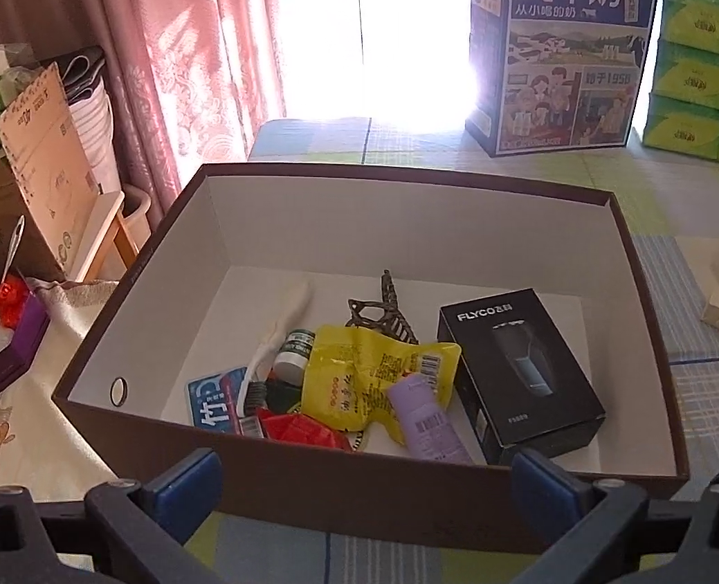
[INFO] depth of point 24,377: 76.2 cm
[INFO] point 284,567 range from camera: 28.8 cm
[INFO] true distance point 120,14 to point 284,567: 149.2 cm
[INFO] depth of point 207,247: 43.8 cm
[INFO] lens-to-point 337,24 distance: 150.9 cm
